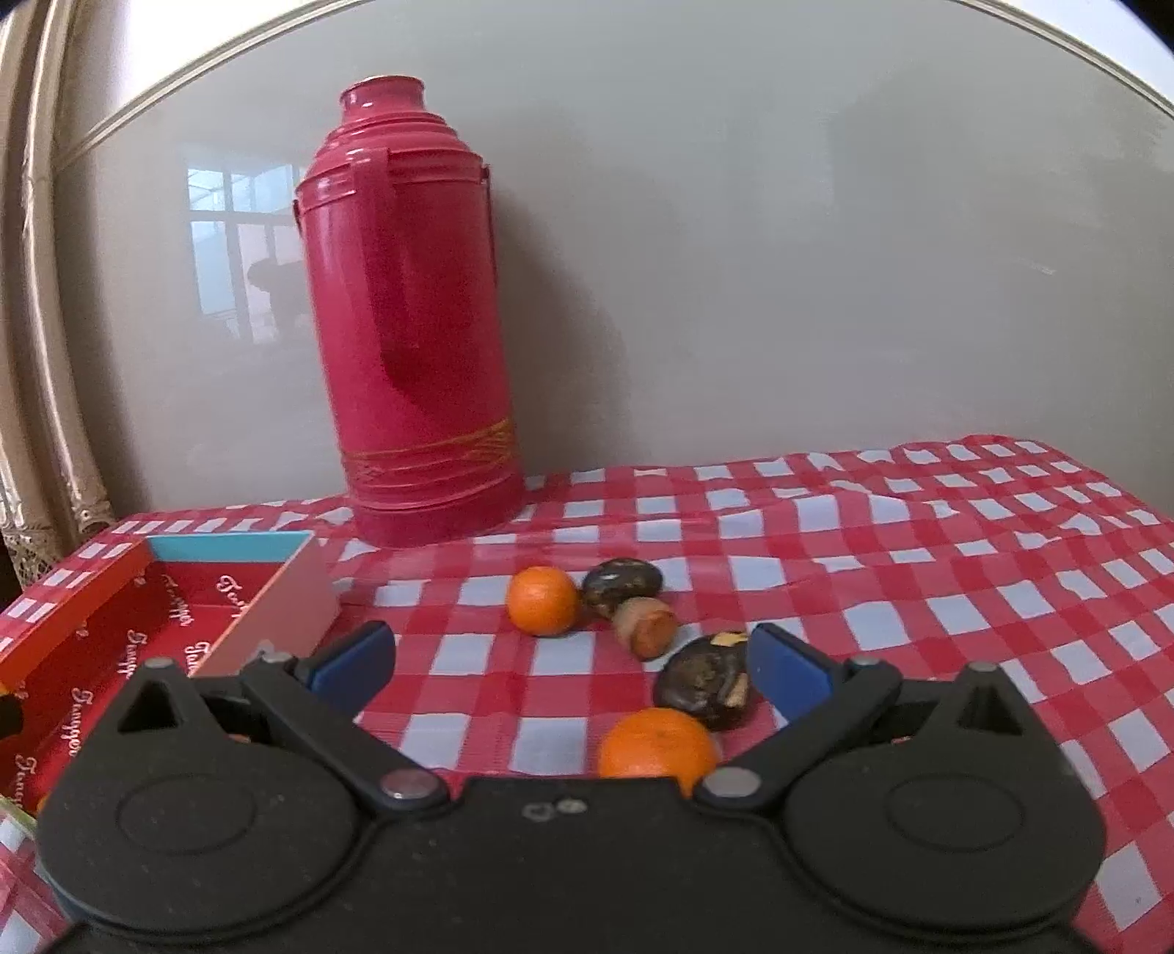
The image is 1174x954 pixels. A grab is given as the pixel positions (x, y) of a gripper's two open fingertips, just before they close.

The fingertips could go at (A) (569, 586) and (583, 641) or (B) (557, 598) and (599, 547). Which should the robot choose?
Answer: A

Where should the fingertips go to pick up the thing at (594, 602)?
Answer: [[601, 666], [672, 585]]

